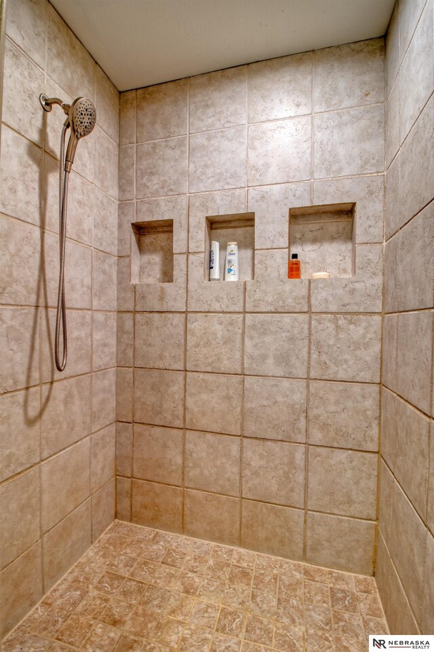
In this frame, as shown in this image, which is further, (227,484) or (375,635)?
(227,484)

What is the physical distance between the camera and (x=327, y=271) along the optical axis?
1219 millimetres

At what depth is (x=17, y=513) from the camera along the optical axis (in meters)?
0.91

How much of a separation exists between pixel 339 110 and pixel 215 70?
565 mm

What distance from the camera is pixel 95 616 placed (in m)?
0.95

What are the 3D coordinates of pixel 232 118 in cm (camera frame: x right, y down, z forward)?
(7, -89, 125)

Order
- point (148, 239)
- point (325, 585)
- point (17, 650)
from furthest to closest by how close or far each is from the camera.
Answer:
point (148, 239) > point (325, 585) > point (17, 650)

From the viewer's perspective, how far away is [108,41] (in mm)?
1136

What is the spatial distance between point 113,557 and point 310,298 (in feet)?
4.34

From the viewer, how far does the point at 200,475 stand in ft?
4.24

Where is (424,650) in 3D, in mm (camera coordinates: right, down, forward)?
(479, 751, 675)

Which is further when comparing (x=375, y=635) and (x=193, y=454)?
(x=193, y=454)

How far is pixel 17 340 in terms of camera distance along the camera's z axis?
0.90 meters

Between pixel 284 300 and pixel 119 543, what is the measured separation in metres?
1.27

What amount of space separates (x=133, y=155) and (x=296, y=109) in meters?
0.74

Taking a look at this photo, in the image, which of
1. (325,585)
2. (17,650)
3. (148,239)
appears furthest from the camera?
(148,239)

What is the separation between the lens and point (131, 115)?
1.37 m

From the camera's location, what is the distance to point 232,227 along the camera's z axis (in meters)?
1.33

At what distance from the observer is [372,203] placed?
111 centimetres

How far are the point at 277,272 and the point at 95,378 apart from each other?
0.90 meters

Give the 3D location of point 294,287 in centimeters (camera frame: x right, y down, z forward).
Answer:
(31, -16, 118)

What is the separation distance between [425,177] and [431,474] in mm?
748
